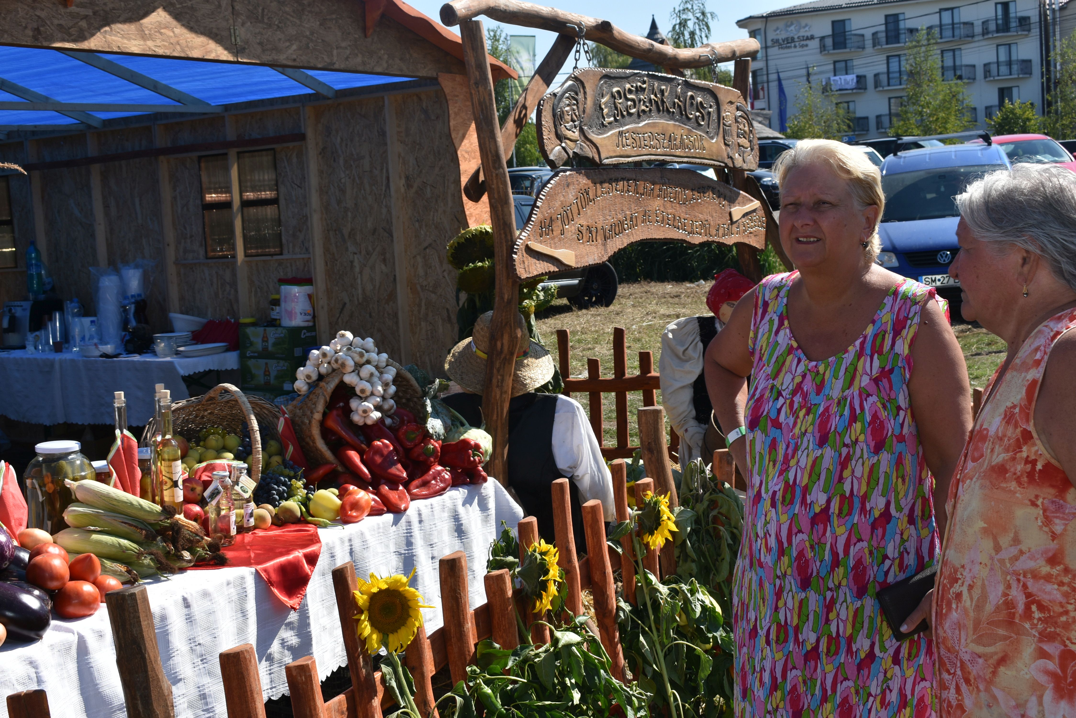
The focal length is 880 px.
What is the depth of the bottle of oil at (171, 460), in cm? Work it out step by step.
Edges: (165, 390), (171, 512)
Physical size ≈ 38.3 cm
Size in pixels = sqrt((171 - 165)^2 + (512 - 390)^2) = 122 px
Depth = focal length * physical size / size in pixels = 880 * 38.3 / 122 = 276.3 cm
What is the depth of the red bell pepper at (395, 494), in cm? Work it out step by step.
Edges: (377, 495), (409, 495)
Physical size ≈ 11.6 cm
Size in pixels = 409 - 377 = 32 px
Depth = focal length * physical size / size in pixels = 880 * 11.6 / 32 = 319.0 cm
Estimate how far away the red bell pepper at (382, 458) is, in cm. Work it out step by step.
Edges: (377, 440), (396, 482)
Physical size ≈ 17.5 cm
Size in pixels = sqrt((396 - 377)^2 + (482 - 440)^2) = 46 px
Depth = focal length * physical size / size in pixels = 880 * 17.5 / 46 = 334.8 cm
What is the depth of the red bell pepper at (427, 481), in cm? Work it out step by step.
Edges: (410, 498), (448, 470)
Physical size ≈ 18.4 cm
Size in pixels = sqrt((448 - 410)^2 + (498 - 470)^2) = 47 px
Depth = focal length * physical size / size in pixels = 880 * 18.4 / 47 = 344.5 cm
